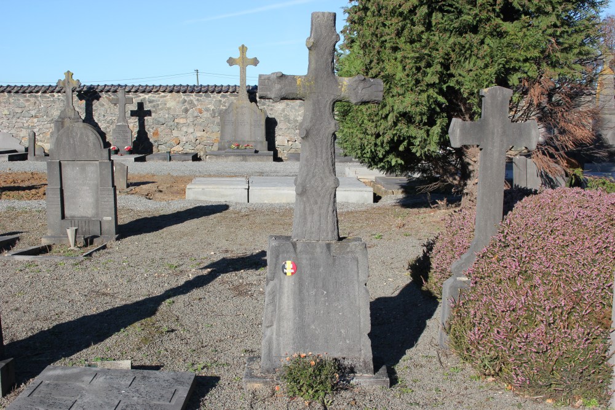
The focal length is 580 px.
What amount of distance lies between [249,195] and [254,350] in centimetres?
807

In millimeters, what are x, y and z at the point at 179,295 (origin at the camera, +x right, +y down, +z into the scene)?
(-1404, 1002, 6383)

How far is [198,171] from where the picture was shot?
18625 mm

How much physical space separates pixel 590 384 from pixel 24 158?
2325 centimetres

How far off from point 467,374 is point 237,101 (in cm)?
2128

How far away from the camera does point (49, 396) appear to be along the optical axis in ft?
12.2

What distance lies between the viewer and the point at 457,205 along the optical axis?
11.7m

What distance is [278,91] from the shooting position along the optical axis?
13.8 ft

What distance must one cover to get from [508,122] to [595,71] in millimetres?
5446

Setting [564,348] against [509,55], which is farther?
[509,55]

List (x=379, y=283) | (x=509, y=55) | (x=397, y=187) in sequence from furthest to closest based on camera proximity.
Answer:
1. (x=397, y=187)
2. (x=509, y=55)
3. (x=379, y=283)

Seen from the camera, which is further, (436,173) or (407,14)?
(436,173)

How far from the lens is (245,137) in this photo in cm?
2441

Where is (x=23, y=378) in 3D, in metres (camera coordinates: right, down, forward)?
(-2.08, 1.28, 4.25)

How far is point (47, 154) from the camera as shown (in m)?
24.7

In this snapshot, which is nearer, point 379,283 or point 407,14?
point 379,283

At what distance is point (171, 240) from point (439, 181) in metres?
4.97

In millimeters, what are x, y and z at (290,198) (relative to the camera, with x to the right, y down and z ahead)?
(-373, -136, 12789)

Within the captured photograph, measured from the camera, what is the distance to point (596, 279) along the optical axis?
13.5ft

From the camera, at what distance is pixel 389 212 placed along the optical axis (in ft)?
37.4

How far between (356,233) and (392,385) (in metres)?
5.41

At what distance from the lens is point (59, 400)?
145 inches

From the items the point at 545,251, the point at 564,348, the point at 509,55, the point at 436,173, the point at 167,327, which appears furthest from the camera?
the point at 436,173
